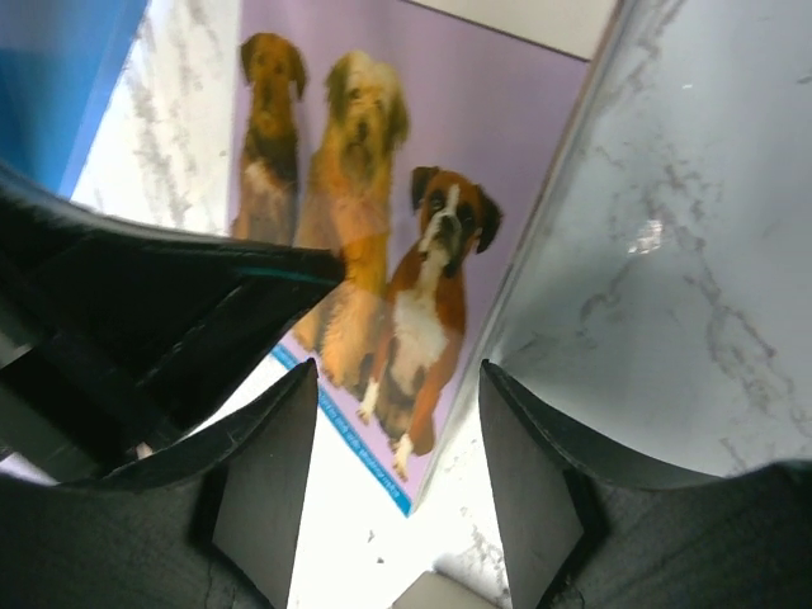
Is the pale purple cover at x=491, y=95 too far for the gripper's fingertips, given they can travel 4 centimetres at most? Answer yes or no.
Yes
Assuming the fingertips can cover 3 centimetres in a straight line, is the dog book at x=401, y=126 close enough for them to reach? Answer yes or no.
No
